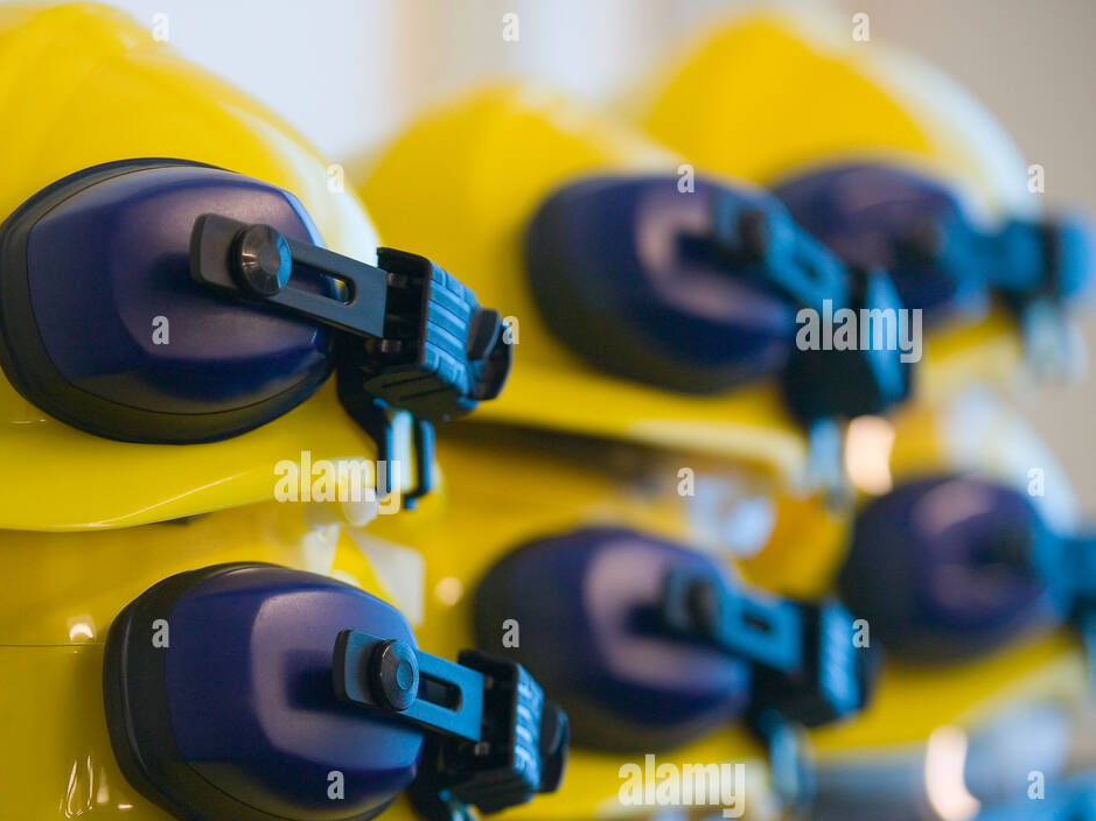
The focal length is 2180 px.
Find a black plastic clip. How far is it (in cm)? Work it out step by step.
Pixel: (376, 325)
Edge pixels: (202, 213), (482, 401)
Span in pixels = √((482 − 202)² + (401 − 213)²) = 337 px
Physical span ≈ 10.2 cm
Distance = focal length × physical span ÷ span in pixels = 2180 × 10.2 ÷ 337 = 66.0 cm
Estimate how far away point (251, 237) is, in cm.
61.4
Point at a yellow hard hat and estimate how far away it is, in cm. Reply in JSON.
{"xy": [34, 716], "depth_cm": 63.4}
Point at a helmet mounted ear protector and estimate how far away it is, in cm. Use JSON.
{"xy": [225, 314], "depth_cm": 62.0}
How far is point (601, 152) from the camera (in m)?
0.827
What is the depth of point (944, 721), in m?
0.935
